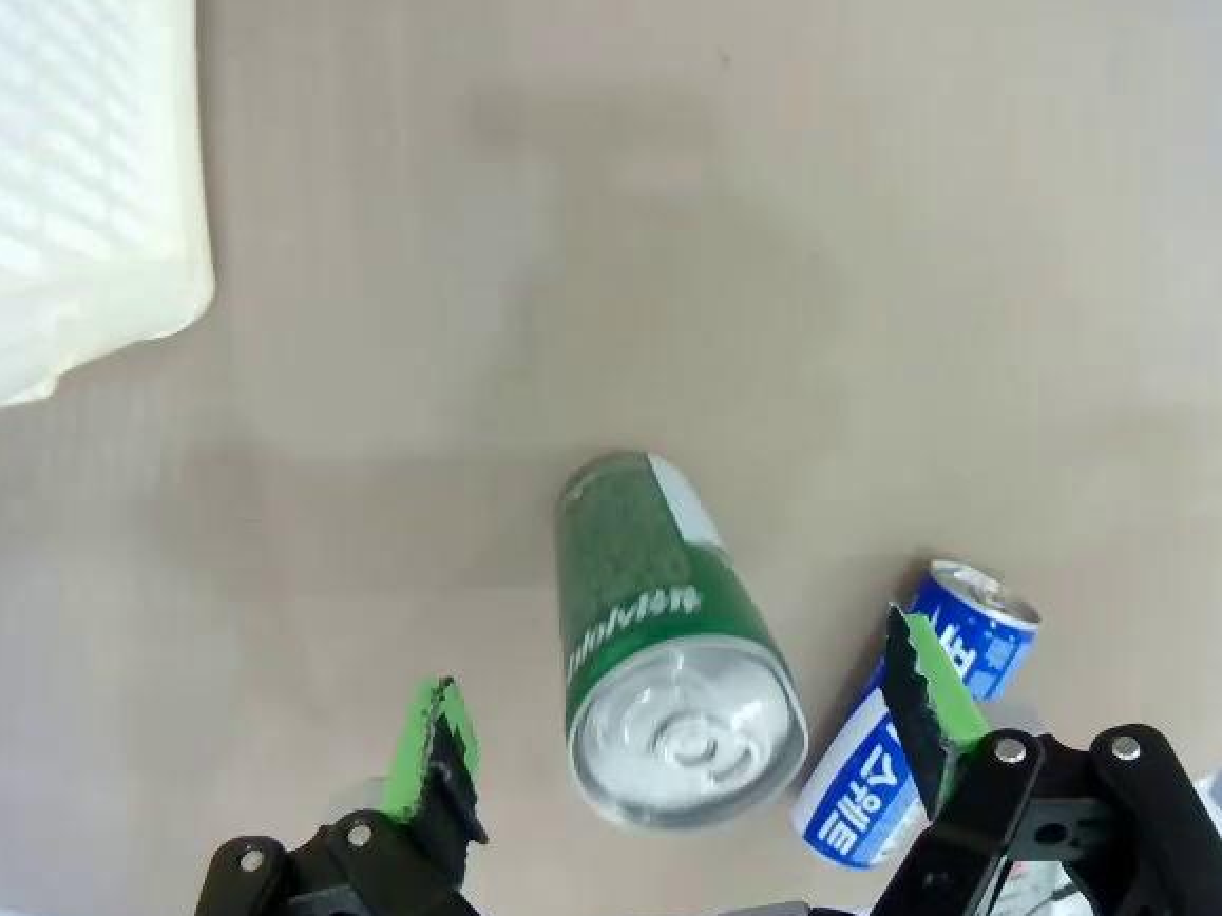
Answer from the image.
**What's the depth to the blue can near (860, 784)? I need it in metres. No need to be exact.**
0.28

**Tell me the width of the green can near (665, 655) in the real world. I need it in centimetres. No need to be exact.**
4

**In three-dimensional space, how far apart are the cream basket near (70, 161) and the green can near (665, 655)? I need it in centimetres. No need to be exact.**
18

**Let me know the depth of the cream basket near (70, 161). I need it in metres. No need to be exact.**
0.14

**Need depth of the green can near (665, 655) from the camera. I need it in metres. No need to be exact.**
0.15

